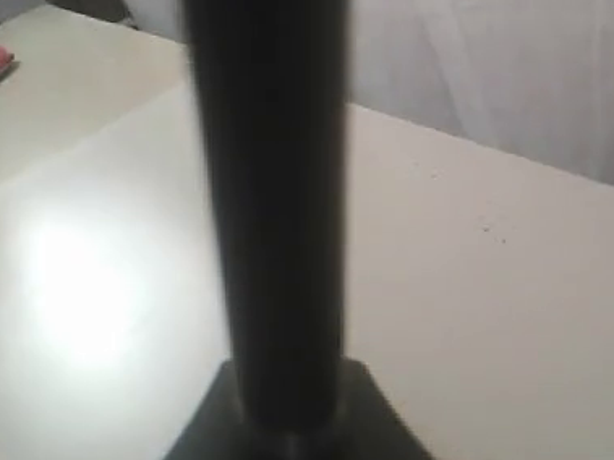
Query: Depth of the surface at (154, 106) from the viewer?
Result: 109.3 cm
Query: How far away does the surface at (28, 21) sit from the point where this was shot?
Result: 212.9 cm
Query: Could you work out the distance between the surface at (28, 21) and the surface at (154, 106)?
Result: 123.3 cm
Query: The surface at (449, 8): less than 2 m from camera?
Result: Yes
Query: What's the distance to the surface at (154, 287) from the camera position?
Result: 66.5 cm
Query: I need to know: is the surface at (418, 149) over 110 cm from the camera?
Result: No
